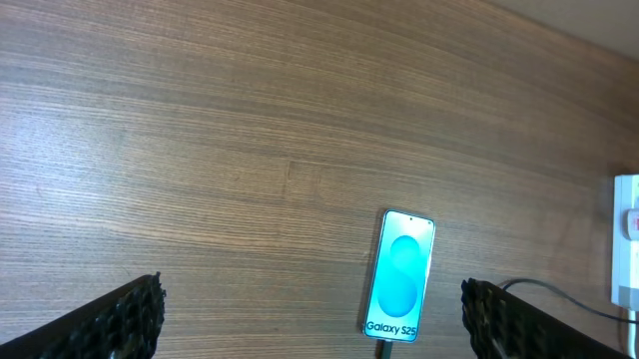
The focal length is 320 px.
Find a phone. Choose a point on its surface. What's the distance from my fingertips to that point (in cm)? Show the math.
Where the fingertips would meet: pixel (316, 295), depth ≈ 9.5 cm
Phone: pixel (406, 234), depth ≈ 38.9 cm
Forward = object depth - fingertip depth = 38.9 - 9.5 = 29.4 cm
Right of the fingertips ≈ 10.5 cm
Down from the fingertips ≈ 3.1 cm
Total distance = √(forward² + right² + down²) = √(29.4² + 10.5² + 3.1²) = 31.4 cm
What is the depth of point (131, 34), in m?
0.324
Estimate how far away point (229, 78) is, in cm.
35.1
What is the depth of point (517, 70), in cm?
48.1
